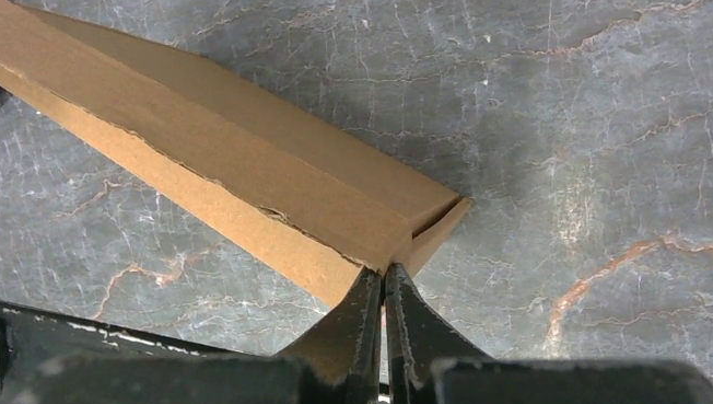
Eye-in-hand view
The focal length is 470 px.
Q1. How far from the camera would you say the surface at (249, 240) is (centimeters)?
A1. Around 17.9 cm.

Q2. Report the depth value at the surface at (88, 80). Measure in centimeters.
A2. Around 19.9 cm.

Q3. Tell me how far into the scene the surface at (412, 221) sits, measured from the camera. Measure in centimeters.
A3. Around 16.4 cm.

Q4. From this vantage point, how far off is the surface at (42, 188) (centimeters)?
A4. Around 38.8 cm.

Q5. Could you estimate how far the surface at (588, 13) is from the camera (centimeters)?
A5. Around 24.4 cm.

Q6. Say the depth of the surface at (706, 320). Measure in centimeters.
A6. Around 23.7 cm.

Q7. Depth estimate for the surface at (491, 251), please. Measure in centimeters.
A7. Around 27.3 cm.

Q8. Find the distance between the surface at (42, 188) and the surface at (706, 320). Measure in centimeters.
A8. Around 46.6 cm.

